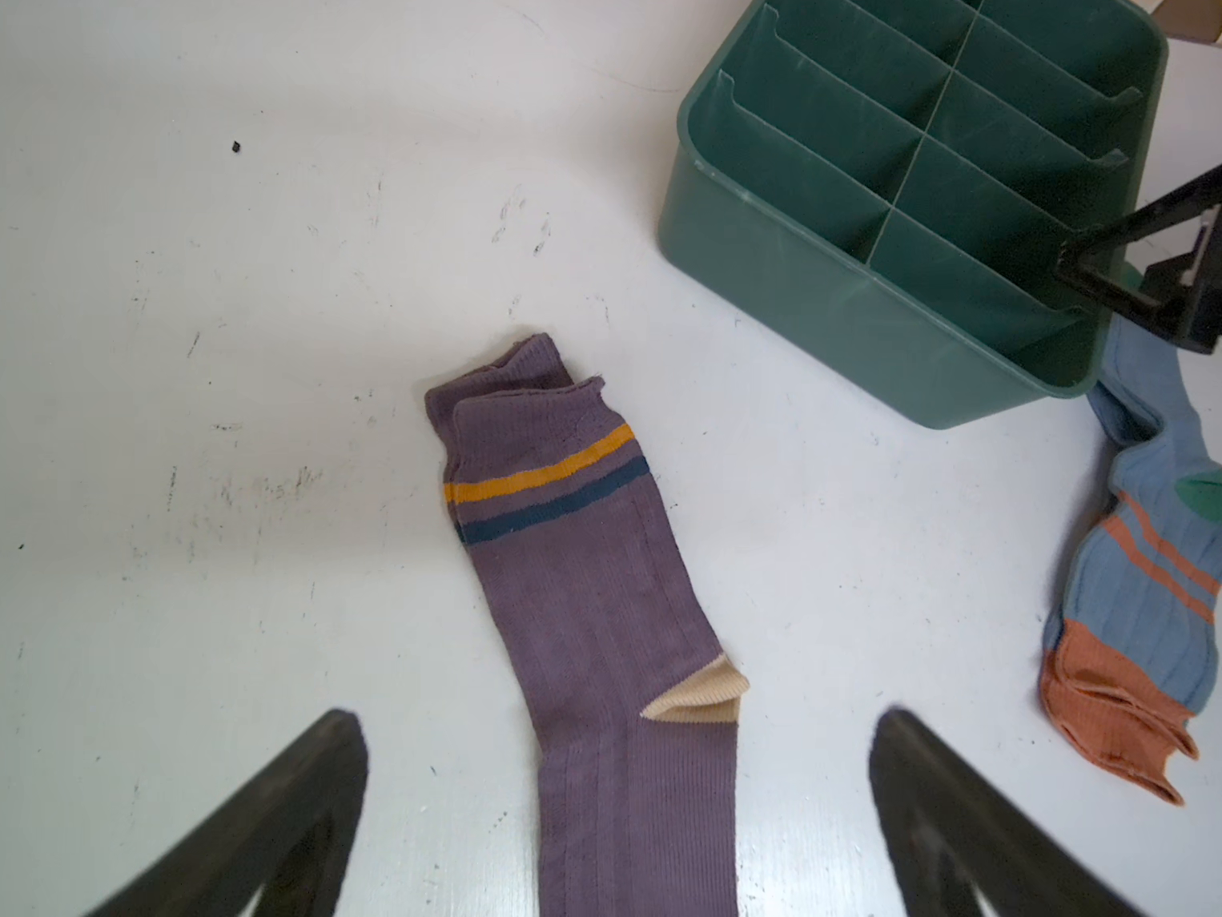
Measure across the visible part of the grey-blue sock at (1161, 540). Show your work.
Actual span ≈ 24.7 cm
Edge pixels: (1117, 775), (1188, 398)
Span in pixels = √((1188 − 1117)² + (775 − 398)²) = 384 px
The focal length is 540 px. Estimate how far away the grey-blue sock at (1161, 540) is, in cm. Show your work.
Depth = focal length × actual span ÷ span in pixels = 540 × 24.7 ÷ 384 = 34.7 cm
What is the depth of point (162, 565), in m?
0.24
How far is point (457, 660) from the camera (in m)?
0.25
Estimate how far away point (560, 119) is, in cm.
34.8
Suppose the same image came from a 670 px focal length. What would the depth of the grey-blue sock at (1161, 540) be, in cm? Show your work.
Depth = focal length × actual span ÷ span in pixels = 670 × 24.7 ÷ 384 = 43.1 cm
